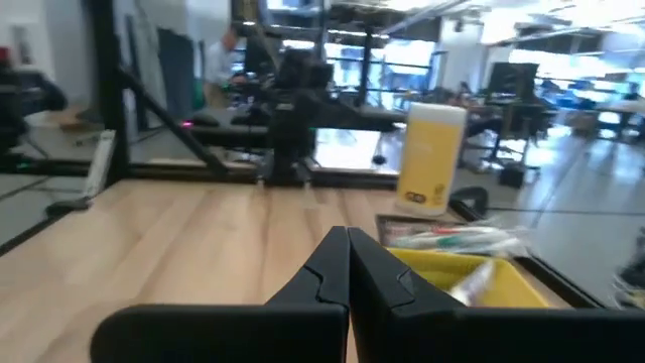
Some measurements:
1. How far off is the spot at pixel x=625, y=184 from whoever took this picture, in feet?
14.0 feet
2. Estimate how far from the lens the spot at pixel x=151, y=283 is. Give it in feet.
1.2 feet
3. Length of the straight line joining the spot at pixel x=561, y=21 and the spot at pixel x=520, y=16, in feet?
1.8 feet
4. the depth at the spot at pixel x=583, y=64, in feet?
14.6 feet
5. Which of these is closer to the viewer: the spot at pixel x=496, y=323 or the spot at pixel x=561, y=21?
the spot at pixel x=496, y=323
